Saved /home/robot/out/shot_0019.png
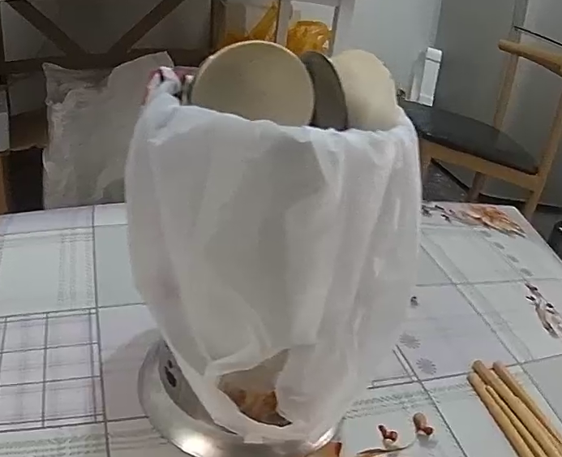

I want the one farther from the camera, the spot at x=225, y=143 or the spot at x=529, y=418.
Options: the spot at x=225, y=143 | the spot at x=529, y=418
the spot at x=529, y=418
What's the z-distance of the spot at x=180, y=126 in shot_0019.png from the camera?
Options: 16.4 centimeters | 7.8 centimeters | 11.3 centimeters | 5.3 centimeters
16.4 centimeters
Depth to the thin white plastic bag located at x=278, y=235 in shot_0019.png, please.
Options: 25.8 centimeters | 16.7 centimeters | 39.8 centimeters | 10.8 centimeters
16.7 centimeters
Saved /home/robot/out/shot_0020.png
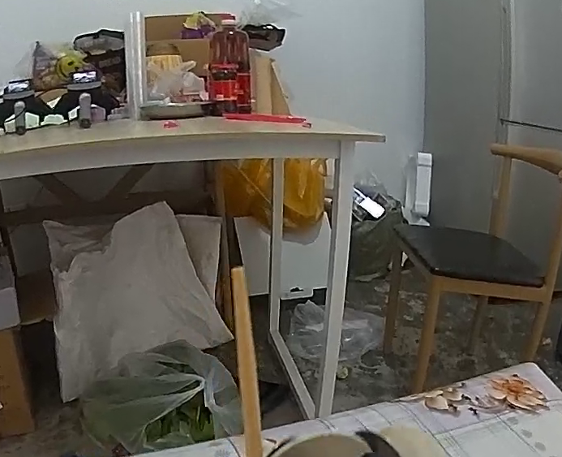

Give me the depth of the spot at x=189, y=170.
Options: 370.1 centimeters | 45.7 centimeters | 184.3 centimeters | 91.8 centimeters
184.3 centimeters
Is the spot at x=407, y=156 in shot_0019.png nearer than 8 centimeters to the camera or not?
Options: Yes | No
No
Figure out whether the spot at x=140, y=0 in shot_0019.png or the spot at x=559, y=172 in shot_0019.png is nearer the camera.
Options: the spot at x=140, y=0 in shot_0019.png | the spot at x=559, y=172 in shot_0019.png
the spot at x=140, y=0 in shot_0019.png
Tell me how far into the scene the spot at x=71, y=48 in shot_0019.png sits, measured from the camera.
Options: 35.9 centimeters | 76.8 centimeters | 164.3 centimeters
164.3 centimeters
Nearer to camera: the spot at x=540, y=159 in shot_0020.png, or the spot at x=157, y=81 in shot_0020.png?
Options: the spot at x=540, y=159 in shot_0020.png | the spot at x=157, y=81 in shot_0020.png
the spot at x=540, y=159 in shot_0020.png
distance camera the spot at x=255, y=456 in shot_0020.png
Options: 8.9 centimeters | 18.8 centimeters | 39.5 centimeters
18.8 centimeters
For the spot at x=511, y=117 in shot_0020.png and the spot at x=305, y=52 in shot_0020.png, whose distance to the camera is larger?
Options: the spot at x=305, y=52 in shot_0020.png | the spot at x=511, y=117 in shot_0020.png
the spot at x=305, y=52 in shot_0020.png
